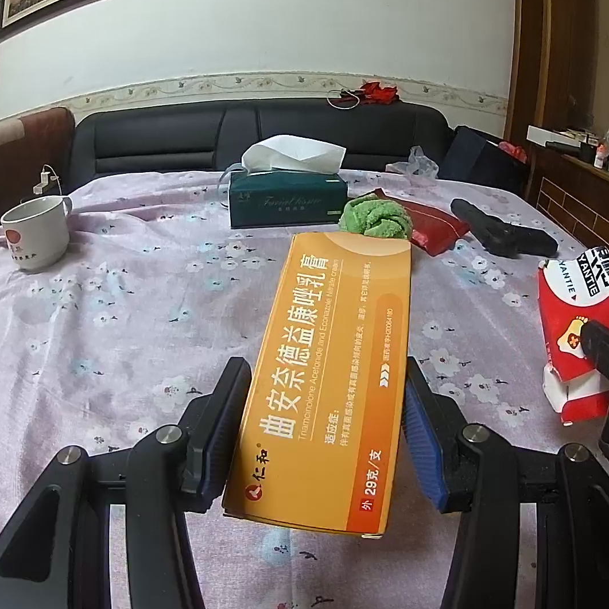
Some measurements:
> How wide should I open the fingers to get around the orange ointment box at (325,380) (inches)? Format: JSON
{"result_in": 1.8}
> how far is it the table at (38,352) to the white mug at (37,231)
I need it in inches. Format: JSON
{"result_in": 6.3}
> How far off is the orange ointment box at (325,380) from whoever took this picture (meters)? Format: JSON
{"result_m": 0.101}
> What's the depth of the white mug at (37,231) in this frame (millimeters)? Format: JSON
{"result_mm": 284}
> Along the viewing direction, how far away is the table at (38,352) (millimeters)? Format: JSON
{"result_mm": 202}
